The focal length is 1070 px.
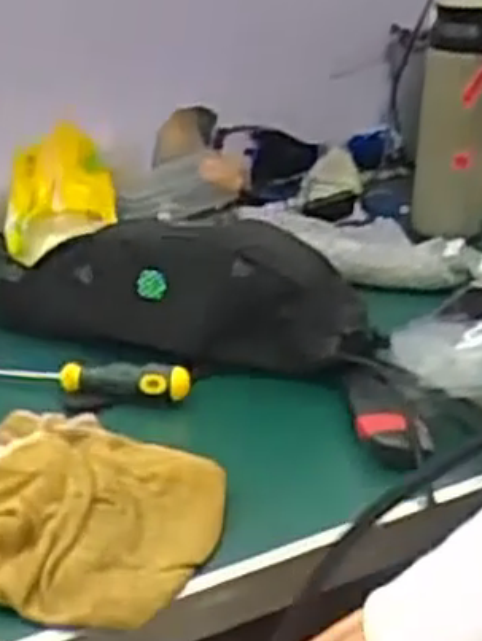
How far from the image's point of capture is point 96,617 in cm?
50.1

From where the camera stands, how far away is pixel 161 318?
0.764 m

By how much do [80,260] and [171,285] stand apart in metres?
0.109

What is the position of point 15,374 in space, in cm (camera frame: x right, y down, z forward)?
(-16.0, 3.8, 74.5)

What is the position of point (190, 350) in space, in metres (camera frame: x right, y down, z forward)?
(-0.037, 0.022, 0.763)

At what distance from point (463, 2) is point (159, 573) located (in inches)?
26.08

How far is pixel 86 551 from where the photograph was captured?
0.528 m

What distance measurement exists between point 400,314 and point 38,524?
0.437 meters

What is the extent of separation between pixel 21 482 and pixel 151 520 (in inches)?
3.14

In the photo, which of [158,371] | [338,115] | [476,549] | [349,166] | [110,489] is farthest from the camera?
[338,115]

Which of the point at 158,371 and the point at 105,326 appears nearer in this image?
the point at 158,371

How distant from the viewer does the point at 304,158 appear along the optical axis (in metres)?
1.190

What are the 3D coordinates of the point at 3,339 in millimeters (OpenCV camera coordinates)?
(-183, 15, 812)

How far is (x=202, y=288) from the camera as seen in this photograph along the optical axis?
75.4cm

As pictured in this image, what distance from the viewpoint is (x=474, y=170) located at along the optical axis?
40.14 inches

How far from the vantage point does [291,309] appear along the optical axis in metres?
0.746

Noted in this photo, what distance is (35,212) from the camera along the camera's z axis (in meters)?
0.914

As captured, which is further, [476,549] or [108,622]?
[108,622]

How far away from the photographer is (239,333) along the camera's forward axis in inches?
29.56

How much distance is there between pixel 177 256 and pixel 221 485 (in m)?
0.210

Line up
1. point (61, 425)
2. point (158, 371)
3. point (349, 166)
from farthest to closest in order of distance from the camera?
1. point (349, 166)
2. point (158, 371)
3. point (61, 425)

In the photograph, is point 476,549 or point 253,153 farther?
point 253,153
